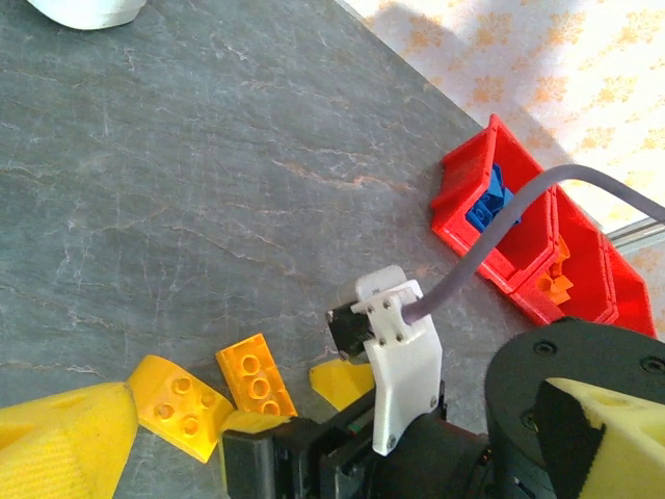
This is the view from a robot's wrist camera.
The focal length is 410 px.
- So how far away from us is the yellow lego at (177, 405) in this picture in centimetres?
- Somewhere near 22.1cm.
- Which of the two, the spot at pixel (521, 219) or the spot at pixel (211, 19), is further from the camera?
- It's the spot at pixel (521, 219).
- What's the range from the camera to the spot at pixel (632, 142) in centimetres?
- The spot at pixel (632, 142) sits about 69.2cm away.
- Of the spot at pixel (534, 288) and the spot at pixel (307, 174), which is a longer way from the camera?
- The spot at pixel (534, 288), it's more distant.
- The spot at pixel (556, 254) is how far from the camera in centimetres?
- That's 44.9cm.
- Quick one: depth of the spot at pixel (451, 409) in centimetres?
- 37.1cm or so.
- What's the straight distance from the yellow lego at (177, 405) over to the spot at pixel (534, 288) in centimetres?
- The distance is about 39.7cm.
